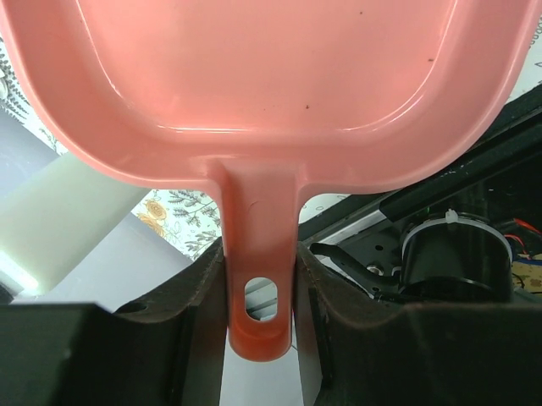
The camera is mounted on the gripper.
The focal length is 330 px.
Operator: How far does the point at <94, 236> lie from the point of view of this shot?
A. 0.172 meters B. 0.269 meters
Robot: A. 0.172 meters
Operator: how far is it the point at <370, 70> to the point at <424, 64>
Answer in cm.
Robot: 1.8 centimeters
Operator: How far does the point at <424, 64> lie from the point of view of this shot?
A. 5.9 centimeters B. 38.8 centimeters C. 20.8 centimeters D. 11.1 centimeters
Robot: D. 11.1 centimeters
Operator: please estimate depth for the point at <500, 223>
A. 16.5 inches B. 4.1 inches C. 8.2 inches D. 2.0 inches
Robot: C. 8.2 inches
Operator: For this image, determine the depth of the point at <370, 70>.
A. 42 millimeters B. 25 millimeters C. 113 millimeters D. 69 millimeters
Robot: C. 113 millimeters
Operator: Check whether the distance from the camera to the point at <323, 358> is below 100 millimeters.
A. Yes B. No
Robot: A. Yes
